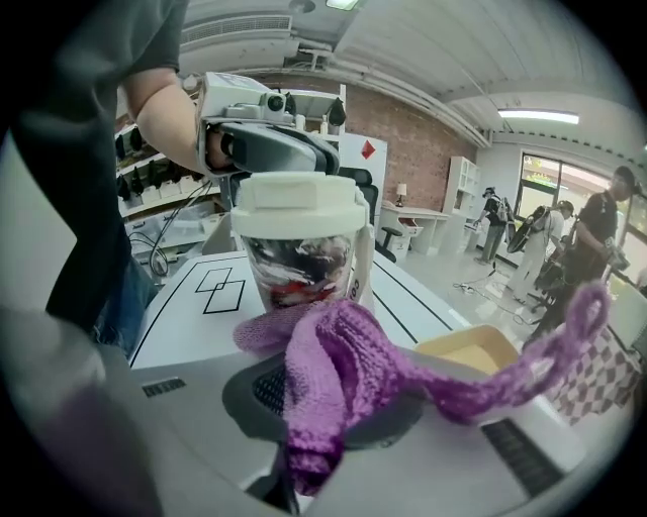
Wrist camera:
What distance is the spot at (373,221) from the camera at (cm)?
162.5 cm
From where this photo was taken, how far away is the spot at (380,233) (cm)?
223.2 cm
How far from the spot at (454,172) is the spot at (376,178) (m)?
2.399 m
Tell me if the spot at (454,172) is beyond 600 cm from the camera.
No
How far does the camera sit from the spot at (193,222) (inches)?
49.4 in
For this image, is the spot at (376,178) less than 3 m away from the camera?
Yes
